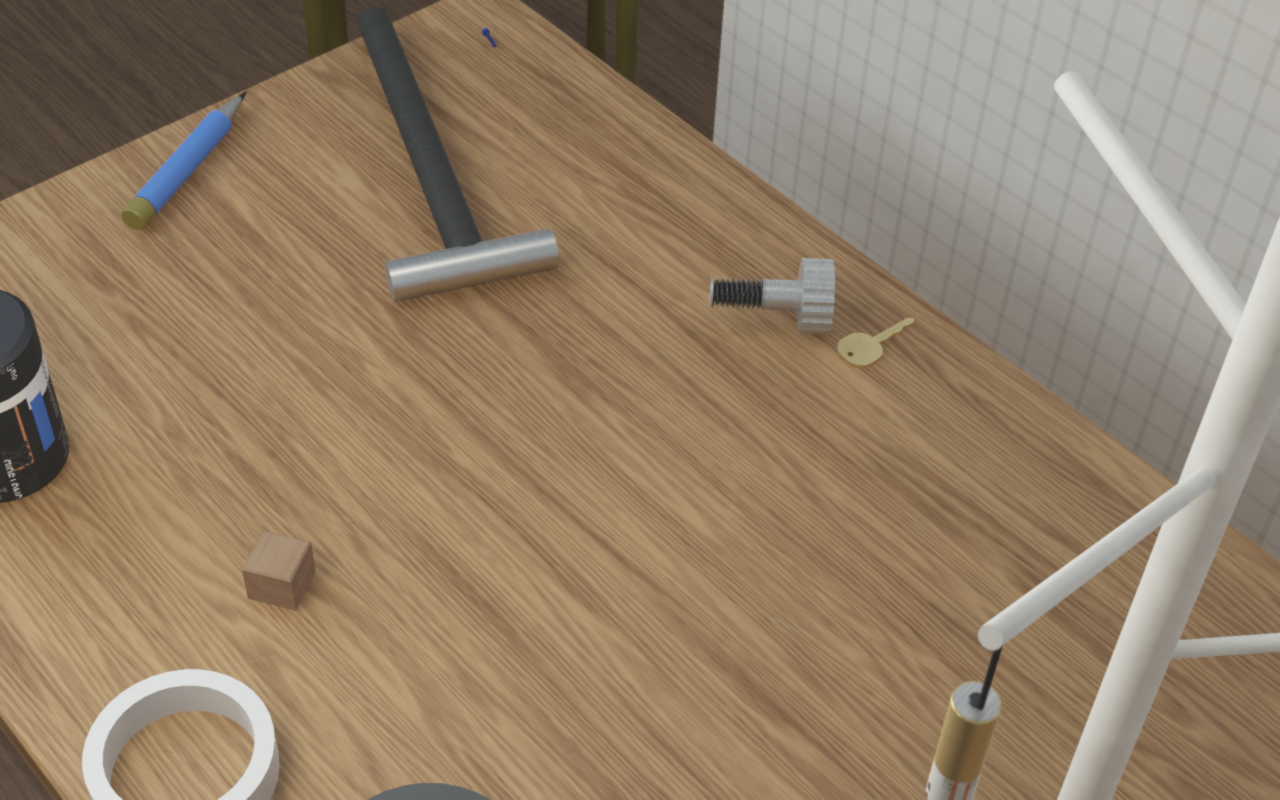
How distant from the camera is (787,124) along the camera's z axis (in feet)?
5.594

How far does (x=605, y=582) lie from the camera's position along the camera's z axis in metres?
1.052

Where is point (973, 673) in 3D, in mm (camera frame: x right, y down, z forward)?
(183, 150, 1018)

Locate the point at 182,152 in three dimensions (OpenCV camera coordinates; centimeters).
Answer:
(-31.2, -16.9, 126.6)

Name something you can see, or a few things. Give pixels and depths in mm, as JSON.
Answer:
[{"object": "marker", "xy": [180, 165], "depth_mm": 1259}, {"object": "bolt", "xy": [787, 295], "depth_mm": 1172}]

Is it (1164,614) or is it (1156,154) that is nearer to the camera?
(1164,614)

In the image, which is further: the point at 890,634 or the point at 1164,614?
the point at 890,634

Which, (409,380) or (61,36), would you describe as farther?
(61,36)

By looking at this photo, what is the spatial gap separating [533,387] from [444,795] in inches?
12.70

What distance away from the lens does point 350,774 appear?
3.156 feet

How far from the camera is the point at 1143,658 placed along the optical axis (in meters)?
0.696

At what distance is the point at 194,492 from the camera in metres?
1.086

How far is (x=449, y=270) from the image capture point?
3.903 ft

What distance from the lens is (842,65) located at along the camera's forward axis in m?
1.605

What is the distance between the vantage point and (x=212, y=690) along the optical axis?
3.176 feet

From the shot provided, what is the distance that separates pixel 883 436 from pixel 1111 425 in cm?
49.1

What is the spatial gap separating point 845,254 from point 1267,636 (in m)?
0.592

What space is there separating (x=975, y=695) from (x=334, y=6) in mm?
2305
